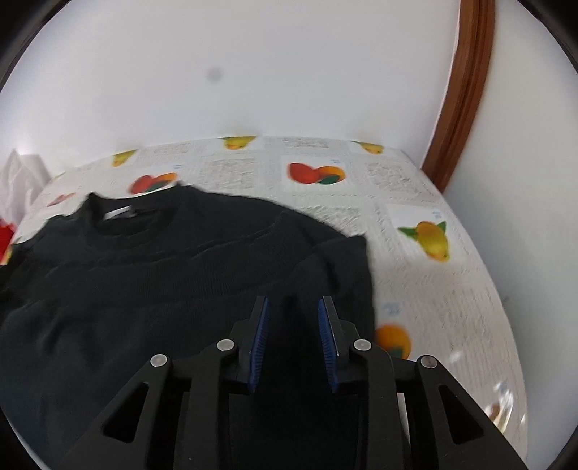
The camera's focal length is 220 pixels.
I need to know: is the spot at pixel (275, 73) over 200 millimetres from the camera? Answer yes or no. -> yes
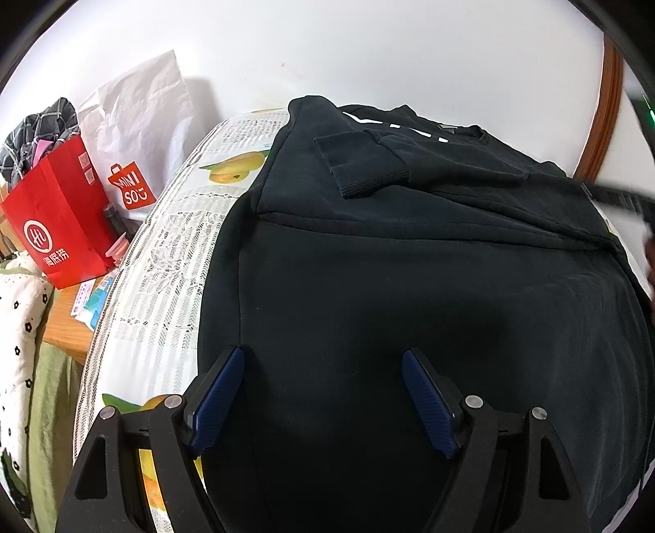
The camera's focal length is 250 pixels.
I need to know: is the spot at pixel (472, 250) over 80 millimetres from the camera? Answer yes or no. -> yes
